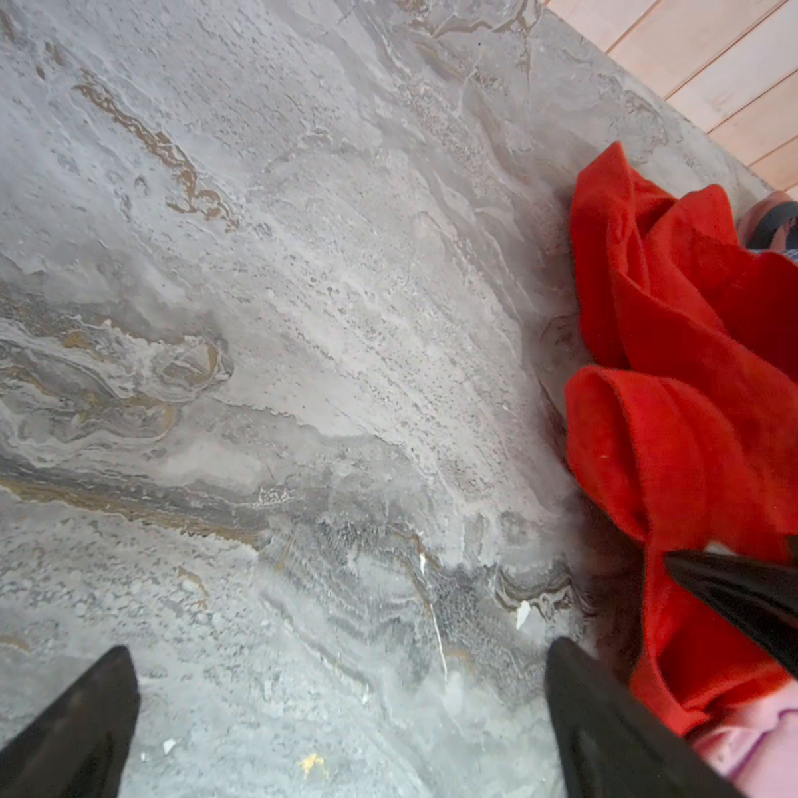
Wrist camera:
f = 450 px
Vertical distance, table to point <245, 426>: 0 in
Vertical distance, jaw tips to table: 3 in
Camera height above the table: 7 in
